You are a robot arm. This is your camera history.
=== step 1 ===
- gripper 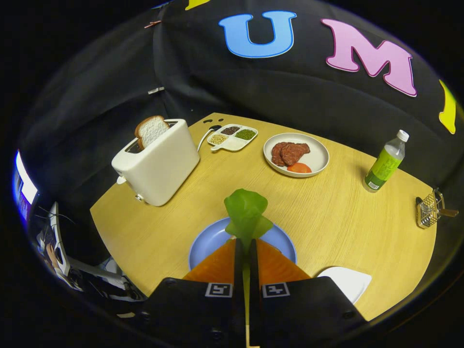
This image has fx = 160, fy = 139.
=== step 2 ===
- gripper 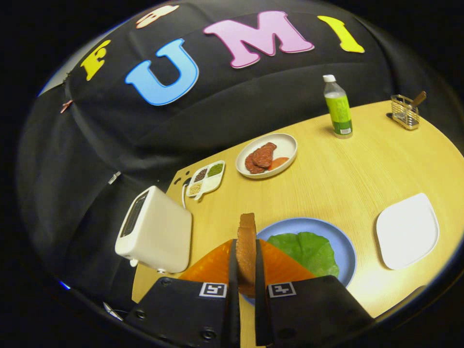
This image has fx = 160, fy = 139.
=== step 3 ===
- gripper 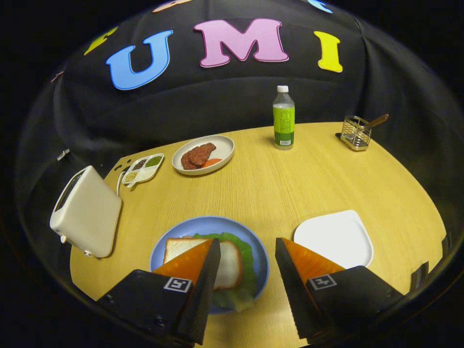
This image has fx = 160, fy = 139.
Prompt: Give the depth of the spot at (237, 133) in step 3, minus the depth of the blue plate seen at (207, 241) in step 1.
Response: 325 millimetres.

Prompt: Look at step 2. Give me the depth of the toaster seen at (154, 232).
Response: Approximately 286 millimetres.

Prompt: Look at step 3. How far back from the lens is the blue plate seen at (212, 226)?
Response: Approximately 267 millimetres.

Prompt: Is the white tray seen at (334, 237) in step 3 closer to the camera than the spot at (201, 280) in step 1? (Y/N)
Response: N.

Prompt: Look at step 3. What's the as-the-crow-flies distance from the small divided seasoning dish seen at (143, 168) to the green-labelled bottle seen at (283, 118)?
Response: Approximately 484 millimetres.

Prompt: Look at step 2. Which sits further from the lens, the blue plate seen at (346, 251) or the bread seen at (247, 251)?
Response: The blue plate.

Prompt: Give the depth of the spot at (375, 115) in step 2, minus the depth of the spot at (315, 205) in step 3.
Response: 67 millimetres.

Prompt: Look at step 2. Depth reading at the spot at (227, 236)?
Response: Approximately 334 millimetres.

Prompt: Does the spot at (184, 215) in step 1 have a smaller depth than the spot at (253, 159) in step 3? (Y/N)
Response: Y.

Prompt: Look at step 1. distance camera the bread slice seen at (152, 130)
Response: Approximately 341 millimetres.

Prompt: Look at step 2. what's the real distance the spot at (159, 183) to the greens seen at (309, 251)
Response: Approximately 973 millimetres.

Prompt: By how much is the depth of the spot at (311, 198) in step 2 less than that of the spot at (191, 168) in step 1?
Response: 161 millimetres.

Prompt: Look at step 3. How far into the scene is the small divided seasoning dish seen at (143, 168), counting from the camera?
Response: Approximately 501 millimetres.

